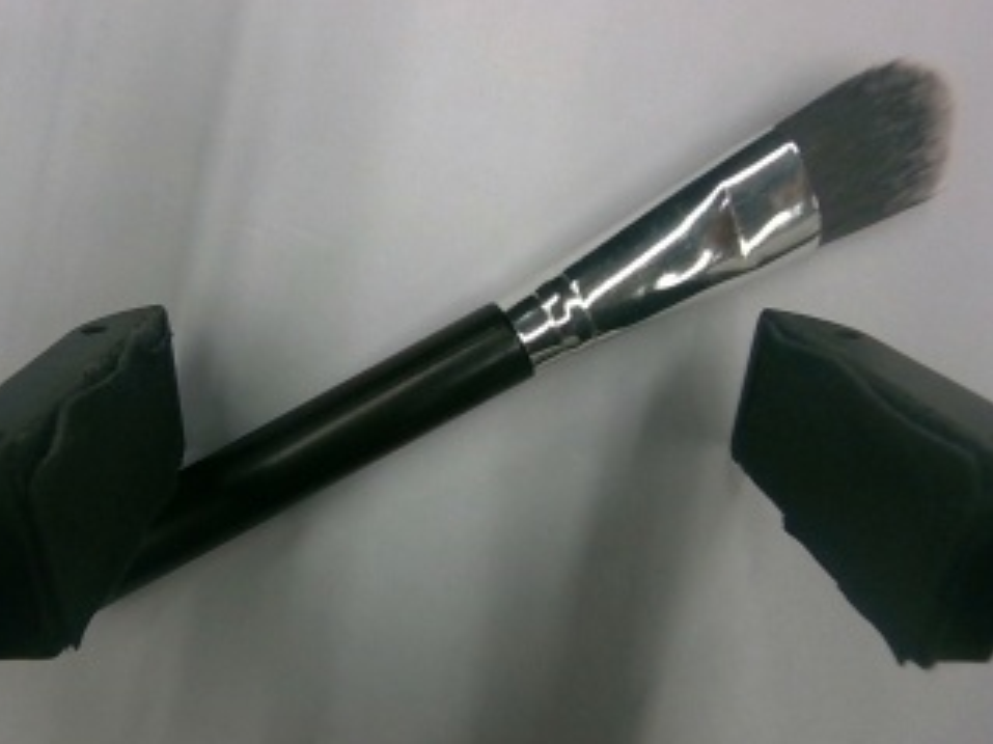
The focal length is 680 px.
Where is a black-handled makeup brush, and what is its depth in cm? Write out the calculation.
Pixel: (845, 163)
Edges: (182, 485), (948, 109)
Apparent size = sqrt((948 - 182)^2 + (485 - 109)^2) = 853 px
True size ≈ 11.9 cm
Depth = focal length * true size / apparent size = 680 * 11.9 / 853 = 9.5 cm
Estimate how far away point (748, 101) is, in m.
0.098
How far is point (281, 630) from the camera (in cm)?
10.0
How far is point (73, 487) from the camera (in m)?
0.065
